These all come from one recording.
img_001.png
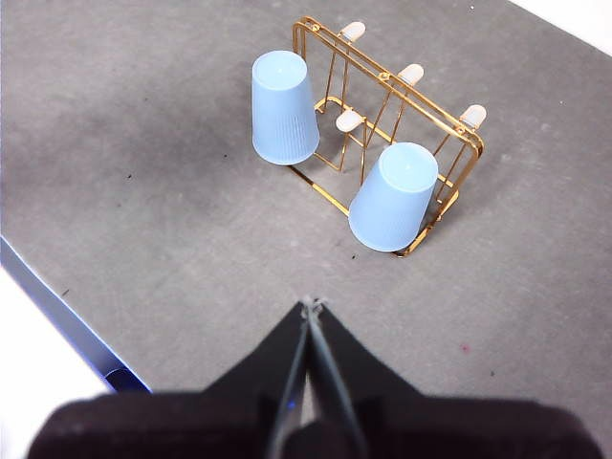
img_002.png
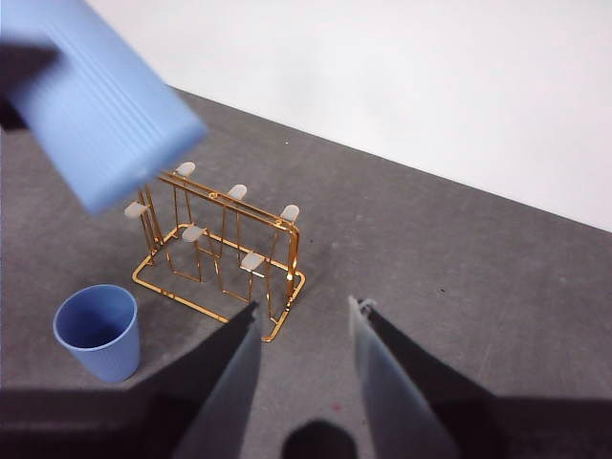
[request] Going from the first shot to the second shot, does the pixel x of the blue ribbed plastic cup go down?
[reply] yes
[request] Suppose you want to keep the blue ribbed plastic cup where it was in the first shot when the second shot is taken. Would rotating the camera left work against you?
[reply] no
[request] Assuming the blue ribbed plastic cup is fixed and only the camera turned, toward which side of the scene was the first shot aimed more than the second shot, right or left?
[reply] left
